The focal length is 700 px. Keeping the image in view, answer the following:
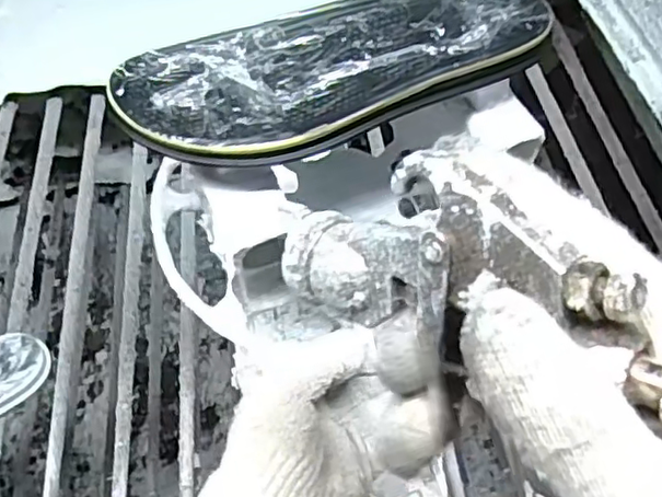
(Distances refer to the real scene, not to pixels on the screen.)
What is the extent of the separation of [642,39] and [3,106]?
33.40 inches

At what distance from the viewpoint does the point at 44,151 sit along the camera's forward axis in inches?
37.28

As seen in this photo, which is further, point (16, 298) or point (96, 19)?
point (96, 19)

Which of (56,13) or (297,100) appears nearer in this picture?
(297,100)

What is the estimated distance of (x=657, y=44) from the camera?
0.764 m

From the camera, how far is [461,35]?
0.416 meters

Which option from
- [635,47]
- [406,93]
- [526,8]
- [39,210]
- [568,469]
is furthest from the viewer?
[39,210]

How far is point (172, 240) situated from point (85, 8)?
0.702 m

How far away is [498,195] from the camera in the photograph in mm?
185

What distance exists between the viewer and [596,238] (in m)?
0.186

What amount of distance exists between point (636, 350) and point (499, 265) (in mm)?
38

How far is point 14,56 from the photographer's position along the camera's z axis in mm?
1002

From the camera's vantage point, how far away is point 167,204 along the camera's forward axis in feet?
1.647

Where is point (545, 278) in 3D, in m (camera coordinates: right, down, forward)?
(0.053, 0.007, 0.175)

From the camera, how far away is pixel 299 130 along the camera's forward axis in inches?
14.96

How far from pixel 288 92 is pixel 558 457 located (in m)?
0.284

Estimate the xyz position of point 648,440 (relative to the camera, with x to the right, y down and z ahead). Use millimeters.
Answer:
(74, 45, 164)

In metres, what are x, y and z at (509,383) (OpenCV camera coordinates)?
(0.040, 0.031, 0.159)

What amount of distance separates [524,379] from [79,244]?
793 millimetres

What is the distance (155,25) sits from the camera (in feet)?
3.412

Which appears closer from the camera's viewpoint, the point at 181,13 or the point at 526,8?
the point at 526,8

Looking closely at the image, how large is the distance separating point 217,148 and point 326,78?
0.080 metres

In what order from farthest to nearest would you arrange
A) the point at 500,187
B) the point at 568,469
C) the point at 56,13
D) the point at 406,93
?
the point at 56,13
the point at 406,93
the point at 500,187
the point at 568,469
